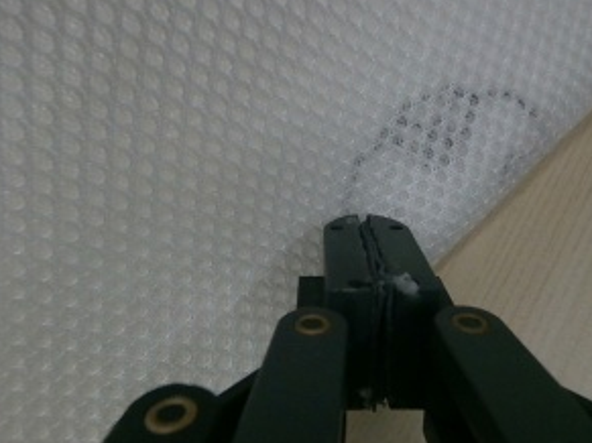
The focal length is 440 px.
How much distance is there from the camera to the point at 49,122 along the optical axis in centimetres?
11.7

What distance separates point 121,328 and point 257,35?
0.291ft

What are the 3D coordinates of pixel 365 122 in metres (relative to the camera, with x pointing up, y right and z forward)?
(0.025, 0.017, 0.110)

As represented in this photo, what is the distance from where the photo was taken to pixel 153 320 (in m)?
0.128

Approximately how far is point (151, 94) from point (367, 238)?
0.069 m

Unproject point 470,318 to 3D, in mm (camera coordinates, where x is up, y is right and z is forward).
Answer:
(-16, 28, 69)

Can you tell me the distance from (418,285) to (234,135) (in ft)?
0.230

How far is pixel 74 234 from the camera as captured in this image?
122 millimetres

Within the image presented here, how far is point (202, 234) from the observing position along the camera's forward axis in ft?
0.380

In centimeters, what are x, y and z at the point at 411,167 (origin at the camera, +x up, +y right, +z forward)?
(1.4, 3.0, 11.1)

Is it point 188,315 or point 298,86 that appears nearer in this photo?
point 298,86

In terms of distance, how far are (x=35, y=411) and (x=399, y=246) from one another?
10.8cm

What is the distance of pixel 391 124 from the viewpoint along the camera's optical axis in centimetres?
11.0

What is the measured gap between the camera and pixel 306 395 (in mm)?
57

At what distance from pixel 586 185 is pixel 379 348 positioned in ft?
0.286

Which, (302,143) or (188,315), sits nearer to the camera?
(302,143)

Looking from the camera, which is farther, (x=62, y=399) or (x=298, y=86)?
(x=62, y=399)

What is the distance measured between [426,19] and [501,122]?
0.033 metres

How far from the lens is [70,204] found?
121mm

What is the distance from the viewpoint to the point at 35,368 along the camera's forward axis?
12.3 cm

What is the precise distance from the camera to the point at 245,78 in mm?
120
